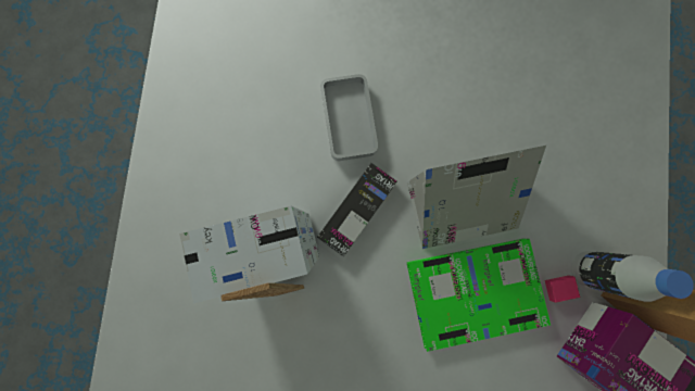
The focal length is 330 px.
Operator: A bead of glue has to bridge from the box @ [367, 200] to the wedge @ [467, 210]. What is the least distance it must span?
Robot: 2 centimetres
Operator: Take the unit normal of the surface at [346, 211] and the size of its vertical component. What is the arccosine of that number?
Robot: 0°
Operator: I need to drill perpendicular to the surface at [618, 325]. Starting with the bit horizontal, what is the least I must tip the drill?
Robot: 1°
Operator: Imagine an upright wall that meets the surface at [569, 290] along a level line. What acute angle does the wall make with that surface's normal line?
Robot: 0°
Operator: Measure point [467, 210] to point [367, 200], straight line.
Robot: 14 centimetres
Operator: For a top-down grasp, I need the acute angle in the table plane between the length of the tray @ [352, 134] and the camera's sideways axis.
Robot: 81°
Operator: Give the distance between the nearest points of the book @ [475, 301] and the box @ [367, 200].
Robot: 8 centimetres
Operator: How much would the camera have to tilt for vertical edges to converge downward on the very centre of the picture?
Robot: 6°
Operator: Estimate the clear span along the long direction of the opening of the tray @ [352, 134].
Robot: 11 centimetres
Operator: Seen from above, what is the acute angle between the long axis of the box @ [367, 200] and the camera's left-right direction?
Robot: 54°
